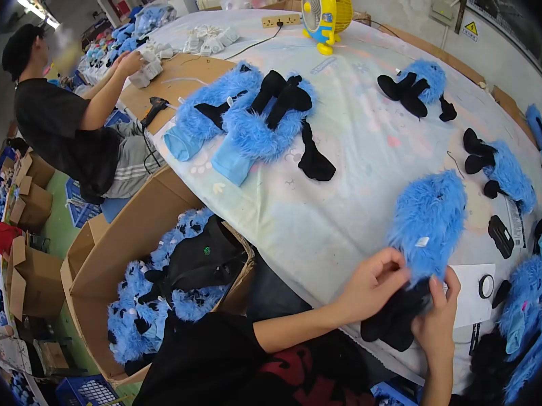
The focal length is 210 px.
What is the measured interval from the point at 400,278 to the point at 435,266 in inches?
1.82

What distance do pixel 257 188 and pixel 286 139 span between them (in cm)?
11.2

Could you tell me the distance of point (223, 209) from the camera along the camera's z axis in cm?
38.3

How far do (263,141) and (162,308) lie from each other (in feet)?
1.73

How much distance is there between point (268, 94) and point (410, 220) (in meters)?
0.32

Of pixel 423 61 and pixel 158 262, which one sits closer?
pixel 423 61

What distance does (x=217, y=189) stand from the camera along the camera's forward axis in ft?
1.30

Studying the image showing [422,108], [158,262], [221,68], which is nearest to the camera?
[422,108]

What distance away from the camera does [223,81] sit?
1.472 ft

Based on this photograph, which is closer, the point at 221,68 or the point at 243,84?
the point at 243,84

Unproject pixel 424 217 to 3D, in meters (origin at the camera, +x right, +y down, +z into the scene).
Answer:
(0.195, 0.019, 0.210)

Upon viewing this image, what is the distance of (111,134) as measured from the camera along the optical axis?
0.60 m

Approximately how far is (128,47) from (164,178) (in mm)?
1331

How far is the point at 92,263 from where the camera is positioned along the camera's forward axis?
49.9 cm

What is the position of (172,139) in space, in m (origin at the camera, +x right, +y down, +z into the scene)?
(-0.228, -0.147, 0.428)

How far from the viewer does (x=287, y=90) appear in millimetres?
352

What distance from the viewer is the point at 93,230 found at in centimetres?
83.5

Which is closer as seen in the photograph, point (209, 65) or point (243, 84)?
point (243, 84)

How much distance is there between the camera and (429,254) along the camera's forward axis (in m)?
0.18

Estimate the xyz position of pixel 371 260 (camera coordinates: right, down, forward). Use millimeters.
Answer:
(123, 71, 227)

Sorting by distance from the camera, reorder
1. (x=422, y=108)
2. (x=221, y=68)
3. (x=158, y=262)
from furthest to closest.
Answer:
(x=158, y=262), (x=221, y=68), (x=422, y=108)

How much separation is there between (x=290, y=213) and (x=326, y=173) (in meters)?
0.10

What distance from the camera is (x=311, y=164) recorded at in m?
0.37
